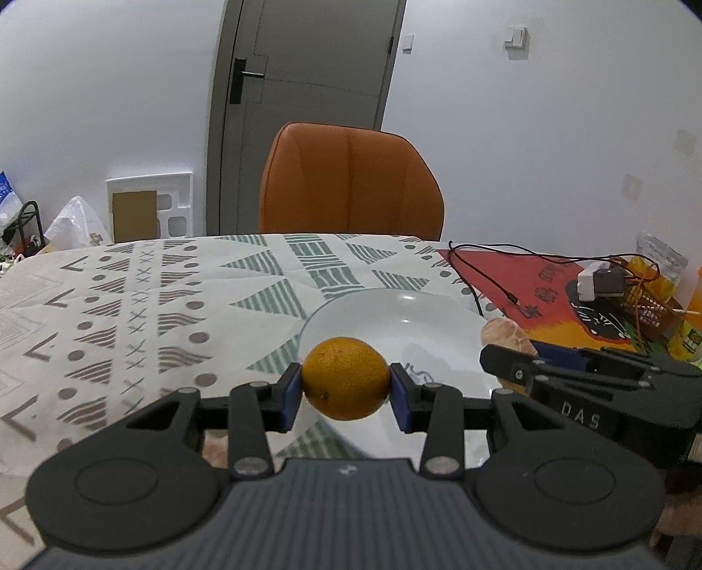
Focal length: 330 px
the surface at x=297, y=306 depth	0.335 m
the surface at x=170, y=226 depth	1.445 m
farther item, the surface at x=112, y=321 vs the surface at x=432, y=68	the surface at x=432, y=68
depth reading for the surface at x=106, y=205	1.266 m
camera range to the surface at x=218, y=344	0.268 m
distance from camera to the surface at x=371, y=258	0.466 m
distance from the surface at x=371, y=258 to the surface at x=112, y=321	0.344 m
